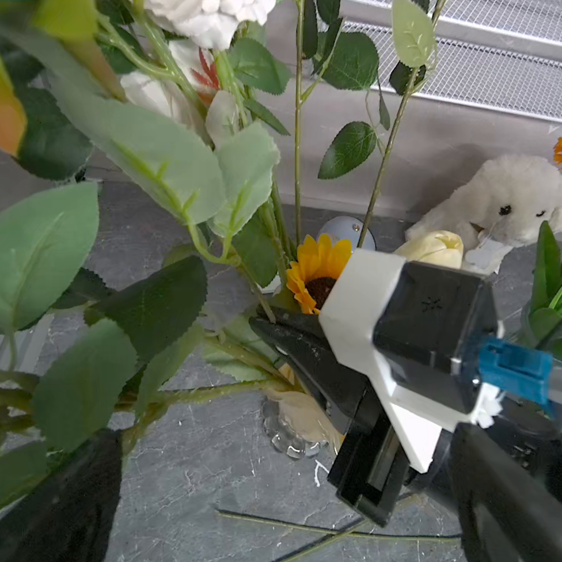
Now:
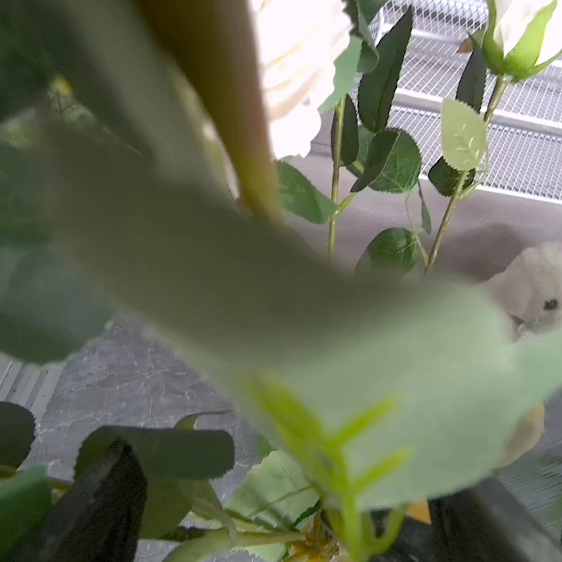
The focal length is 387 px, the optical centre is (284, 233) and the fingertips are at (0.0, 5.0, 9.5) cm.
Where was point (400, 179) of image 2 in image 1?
[360, 78]
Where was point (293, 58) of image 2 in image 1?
out of view
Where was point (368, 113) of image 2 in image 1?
[325, 7]
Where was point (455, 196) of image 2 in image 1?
[408, 92]
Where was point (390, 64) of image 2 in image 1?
out of view
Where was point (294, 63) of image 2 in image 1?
out of view
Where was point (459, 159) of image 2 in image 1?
[410, 56]
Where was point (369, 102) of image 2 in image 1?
out of view
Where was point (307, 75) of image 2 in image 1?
out of view
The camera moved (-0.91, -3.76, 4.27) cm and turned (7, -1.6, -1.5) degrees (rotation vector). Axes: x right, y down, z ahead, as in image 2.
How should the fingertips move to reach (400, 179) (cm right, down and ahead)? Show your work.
Match in image 1: (360, 78)
Lens distortion: small, but non-square pixels can throw off triangulation
Depth by eye ≈ 25.5 cm
Right of the camera ≈ 7.6 cm
Down from the camera ≈ -3.3 cm
From the fingertips = (right, down, depth) - fingertips = (7.6, -3.3, 25.5) - (0.0, 5.0, 9.5) = (7.6, -8.3, 16.0) cm
Would closing now pinch that exact spot? no
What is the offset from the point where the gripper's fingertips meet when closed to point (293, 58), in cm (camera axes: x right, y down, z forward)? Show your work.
Match in image 1: out of view, so can't triangulate
Depth by eye ≈ 10.1 cm
Right of the camera ≈ 0.2 cm
Down from the camera ≈ -4.3 cm
From the fingertips = (right, down, depth) - fingertips = (0.2, -4.3, 10.1) - (0.0, 5.0, 9.5) = (0.2, -9.3, 0.6) cm
Would closing now pinch that exact spot? no
